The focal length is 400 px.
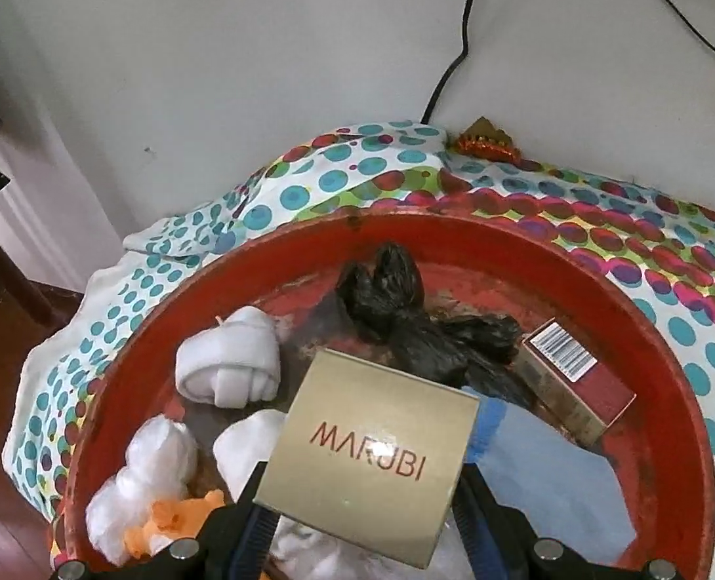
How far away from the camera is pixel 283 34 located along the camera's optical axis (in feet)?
1.22

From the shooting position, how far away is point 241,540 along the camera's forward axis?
70 mm

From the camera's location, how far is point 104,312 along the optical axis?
522 millimetres

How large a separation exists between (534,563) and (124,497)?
176 millimetres

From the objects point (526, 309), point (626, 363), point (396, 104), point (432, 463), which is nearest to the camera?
point (432, 463)

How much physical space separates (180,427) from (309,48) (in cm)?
38.4

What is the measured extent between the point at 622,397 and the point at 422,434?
5.31 inches

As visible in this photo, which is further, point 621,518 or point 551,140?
point 551,140

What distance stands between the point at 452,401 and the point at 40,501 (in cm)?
50.1

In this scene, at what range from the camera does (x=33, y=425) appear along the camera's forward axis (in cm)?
36.4

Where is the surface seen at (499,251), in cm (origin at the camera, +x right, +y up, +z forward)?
(8.9, 2.6, 24.5)

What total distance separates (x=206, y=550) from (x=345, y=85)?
1.419ft

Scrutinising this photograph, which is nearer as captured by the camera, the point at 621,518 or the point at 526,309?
the point at 621,518

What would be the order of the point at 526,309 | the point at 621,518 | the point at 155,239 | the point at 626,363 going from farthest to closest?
1. the point at 155,239
2. the point at 526,309
3. the point at 626,363
4. the point at 621,518

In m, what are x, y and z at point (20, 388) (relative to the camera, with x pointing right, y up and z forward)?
(-0.483, -0.112, 0.412)

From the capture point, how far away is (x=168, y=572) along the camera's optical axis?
0.06 metres

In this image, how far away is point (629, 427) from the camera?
0.570 ft

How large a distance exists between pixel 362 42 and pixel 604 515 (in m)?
0.42

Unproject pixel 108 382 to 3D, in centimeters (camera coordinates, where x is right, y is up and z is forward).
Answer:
(-14.5, -4.7, 19.7)

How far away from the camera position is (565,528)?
4.54 inches

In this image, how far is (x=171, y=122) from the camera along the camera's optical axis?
1.685ft

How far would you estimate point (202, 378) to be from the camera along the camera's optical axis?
19.2cm

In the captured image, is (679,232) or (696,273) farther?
(679,232)
